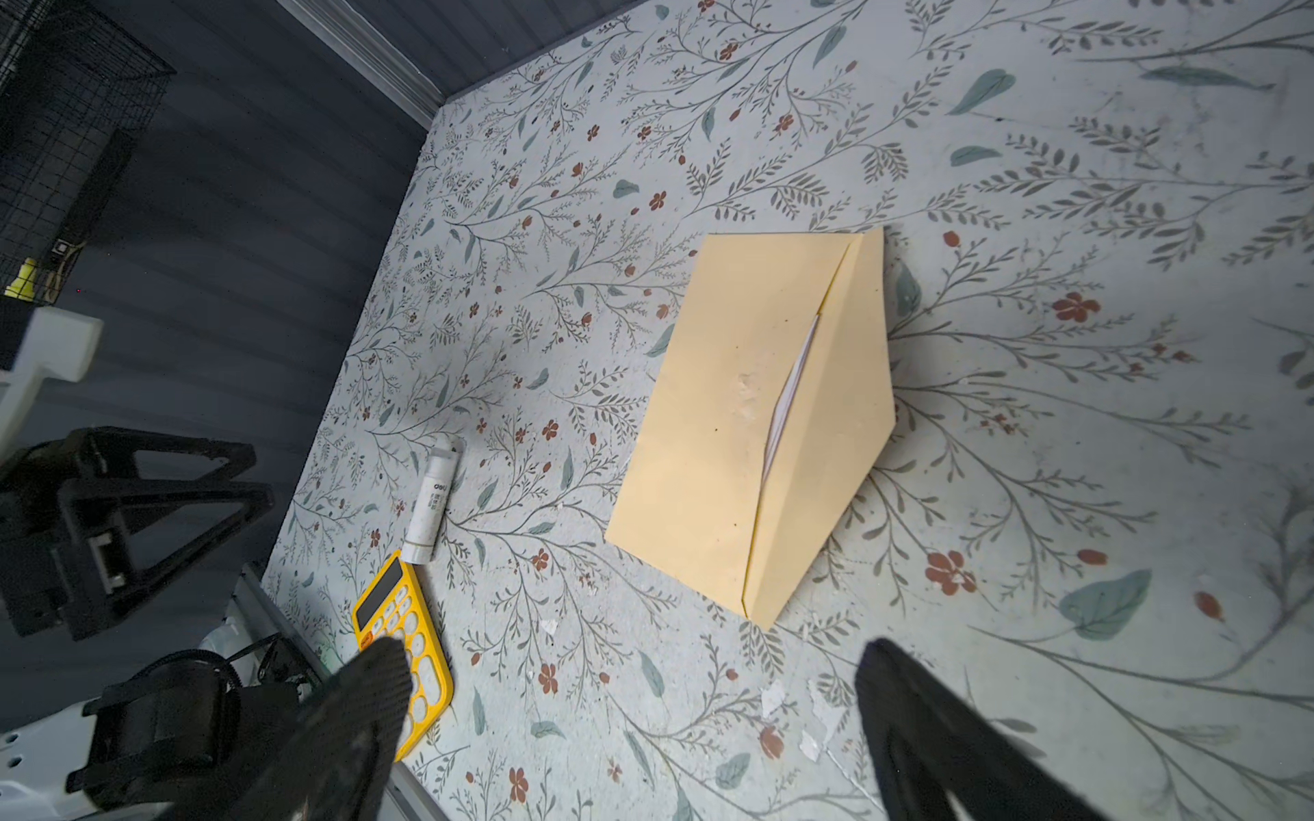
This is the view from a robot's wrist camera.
In the depth comparison of the white glue stick located at (435,486) and the envelope located at (727,523), the closer one is the envelope.
In real life, the envelope located at (727,523) is about 22 cm long.
